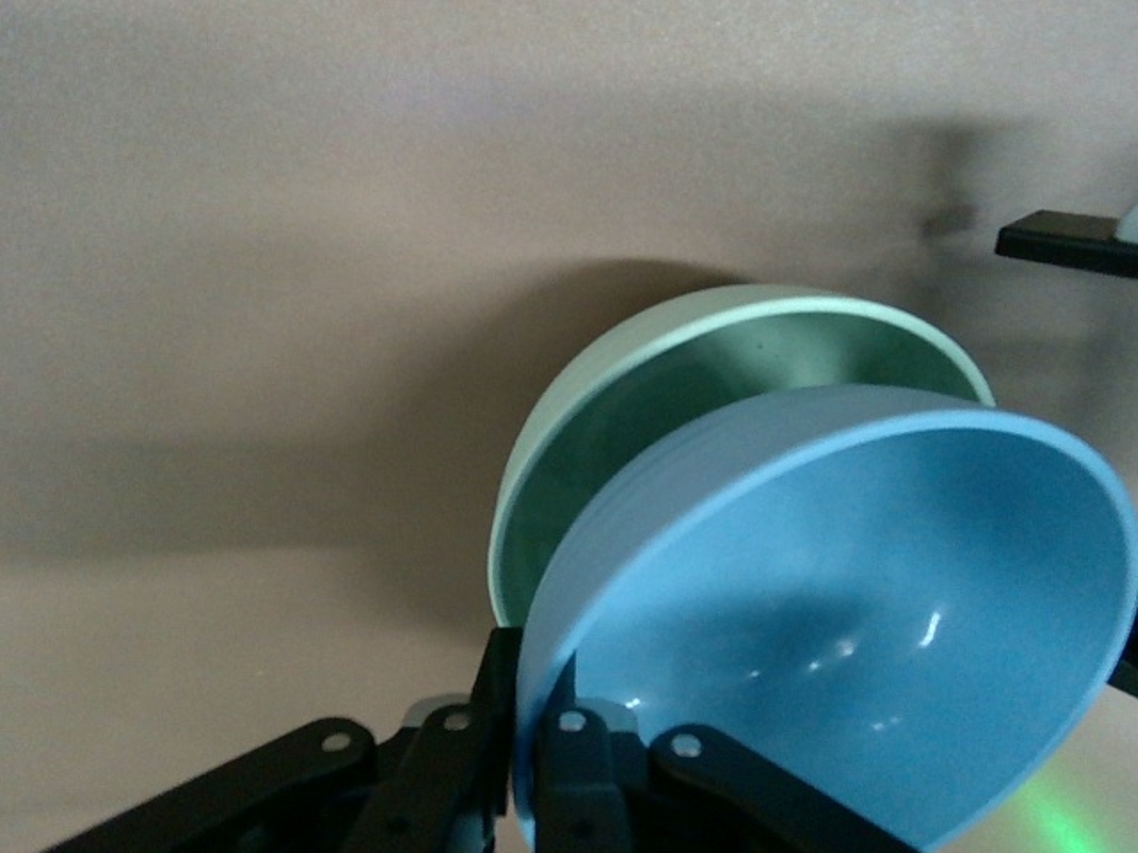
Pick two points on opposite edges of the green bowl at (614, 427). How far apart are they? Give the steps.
True size ≈ 10.3 cm
Edge pixels: (497, 508), (911, 314)
Size in the image = √((911 - 497)² + (508 - 314)²) = 457 px
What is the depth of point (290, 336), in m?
0.178
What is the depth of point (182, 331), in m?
0.172
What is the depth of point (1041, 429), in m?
0.120
